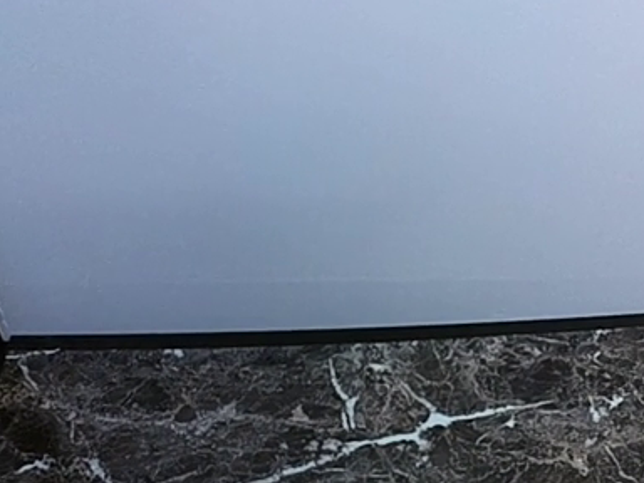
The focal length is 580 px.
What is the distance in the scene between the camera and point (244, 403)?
42.1cm

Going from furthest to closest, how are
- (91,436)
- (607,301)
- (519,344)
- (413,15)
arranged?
(607,301)
(519,344)
(91,436)
(413,15)

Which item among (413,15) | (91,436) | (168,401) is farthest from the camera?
(168,401)

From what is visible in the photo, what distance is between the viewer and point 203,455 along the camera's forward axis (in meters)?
0.380

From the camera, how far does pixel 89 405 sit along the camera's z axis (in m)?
0.408

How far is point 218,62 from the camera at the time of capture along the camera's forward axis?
1.208ft

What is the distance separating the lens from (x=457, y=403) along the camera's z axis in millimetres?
427

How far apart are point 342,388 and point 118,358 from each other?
186mm

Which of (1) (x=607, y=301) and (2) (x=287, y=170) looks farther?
(1) (x=607, y=301)

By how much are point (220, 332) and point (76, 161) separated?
0.642 ft

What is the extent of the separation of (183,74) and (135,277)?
176 mm

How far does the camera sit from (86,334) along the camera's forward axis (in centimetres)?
49.1

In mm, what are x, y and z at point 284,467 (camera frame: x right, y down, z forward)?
(-28, 155, 377)

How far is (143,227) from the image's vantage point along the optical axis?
0.433 metres

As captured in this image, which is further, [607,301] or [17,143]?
[607,301]

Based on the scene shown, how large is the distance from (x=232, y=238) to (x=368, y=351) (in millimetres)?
145

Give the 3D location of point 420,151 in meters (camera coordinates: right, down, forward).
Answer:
(0.072, -0.067, 0.420)

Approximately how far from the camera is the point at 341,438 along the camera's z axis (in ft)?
1.305

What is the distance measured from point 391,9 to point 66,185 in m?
0.265

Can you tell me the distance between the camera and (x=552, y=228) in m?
0.472

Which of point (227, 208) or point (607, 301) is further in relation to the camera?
point (607, 301)

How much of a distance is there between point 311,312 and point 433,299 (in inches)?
4.29

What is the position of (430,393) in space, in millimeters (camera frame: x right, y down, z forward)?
(84, 119, 436)
